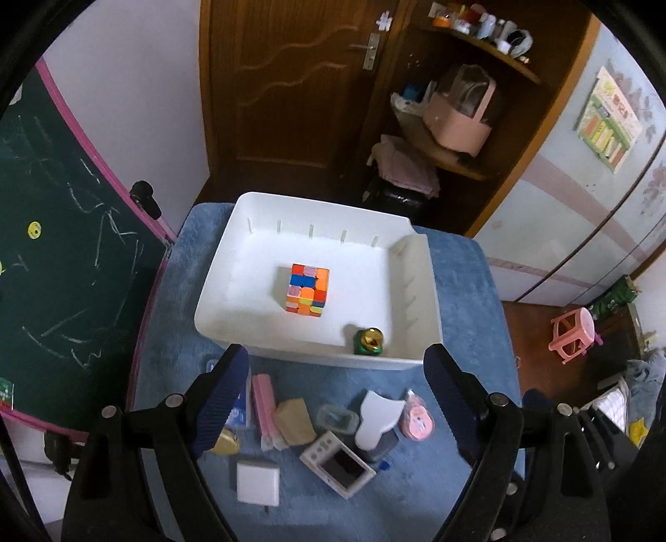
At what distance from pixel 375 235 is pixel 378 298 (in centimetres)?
11.0

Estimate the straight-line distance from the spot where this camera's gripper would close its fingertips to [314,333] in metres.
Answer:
0.235

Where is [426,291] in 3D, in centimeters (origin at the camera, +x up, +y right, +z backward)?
(-1.8, 13.5, -35.7)

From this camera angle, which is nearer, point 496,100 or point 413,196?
point 496,100

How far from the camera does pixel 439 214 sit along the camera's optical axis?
0.985m

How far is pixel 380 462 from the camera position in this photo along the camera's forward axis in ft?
0.902

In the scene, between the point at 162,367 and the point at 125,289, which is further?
the point at 125,289

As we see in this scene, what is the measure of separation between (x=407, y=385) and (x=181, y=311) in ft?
1.162

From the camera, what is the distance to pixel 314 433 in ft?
0.897

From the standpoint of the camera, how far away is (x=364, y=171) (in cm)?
127.7

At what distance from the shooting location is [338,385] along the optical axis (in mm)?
327

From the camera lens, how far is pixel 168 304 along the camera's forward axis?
33.6 cm

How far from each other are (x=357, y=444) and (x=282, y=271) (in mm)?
277

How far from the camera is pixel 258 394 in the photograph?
28.4 centimetres

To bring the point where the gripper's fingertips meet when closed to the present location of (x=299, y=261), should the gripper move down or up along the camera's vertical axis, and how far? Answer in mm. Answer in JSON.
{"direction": "up", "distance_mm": 63}

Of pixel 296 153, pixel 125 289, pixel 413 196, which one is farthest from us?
pixel 296 153

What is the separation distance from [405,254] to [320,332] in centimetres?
20.5

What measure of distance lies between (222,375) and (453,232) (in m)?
0.967

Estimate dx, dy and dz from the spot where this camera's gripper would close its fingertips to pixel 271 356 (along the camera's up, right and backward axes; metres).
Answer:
(-0.064, -0.079, -0.180)

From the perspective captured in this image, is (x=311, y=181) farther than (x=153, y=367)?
Yes

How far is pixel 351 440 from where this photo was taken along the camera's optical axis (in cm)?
28.7

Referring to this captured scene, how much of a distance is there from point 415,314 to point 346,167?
113.7 cm

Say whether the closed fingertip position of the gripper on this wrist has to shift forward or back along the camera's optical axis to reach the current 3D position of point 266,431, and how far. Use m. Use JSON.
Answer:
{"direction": "forward", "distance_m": 0.131}

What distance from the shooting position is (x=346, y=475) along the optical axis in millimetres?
245

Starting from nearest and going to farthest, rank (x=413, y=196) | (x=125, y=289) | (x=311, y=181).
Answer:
(x=125, y=289) < (x=413, y=196) < (x=311, y=181)

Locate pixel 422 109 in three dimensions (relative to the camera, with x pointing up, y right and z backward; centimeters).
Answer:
(67.1, 35.1, -80.9)

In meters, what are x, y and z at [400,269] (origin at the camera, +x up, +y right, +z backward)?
(0.018, 0.119, -0.446)
